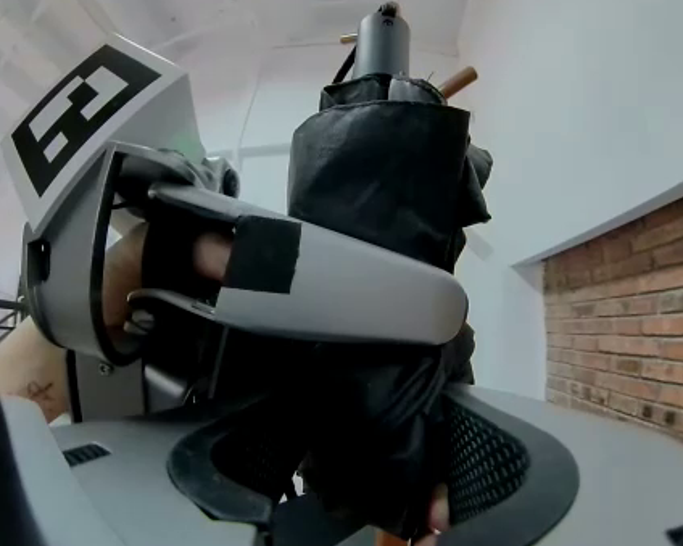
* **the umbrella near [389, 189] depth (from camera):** 0.087 metres.
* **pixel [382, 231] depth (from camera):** 0.088 metres.
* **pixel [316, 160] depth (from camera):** 0.091 metres.
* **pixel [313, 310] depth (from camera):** 0.070 metres.
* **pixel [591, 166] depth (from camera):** 0.389 metres.
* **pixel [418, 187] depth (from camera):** 0.087 metres.
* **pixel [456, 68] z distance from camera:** 1.132 metres.
